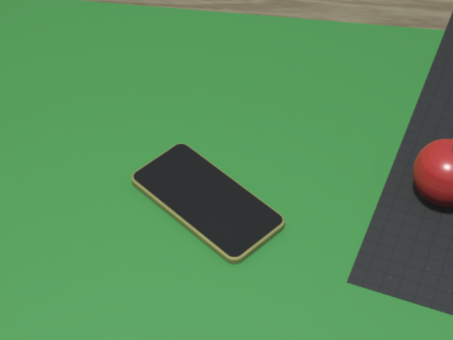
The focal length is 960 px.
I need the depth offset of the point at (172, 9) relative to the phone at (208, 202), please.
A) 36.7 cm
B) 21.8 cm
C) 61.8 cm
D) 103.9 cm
B
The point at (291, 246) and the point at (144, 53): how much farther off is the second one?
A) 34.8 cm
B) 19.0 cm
B
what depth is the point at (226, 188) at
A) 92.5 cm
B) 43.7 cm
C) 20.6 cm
A
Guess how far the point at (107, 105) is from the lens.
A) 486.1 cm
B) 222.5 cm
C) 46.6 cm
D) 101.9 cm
D
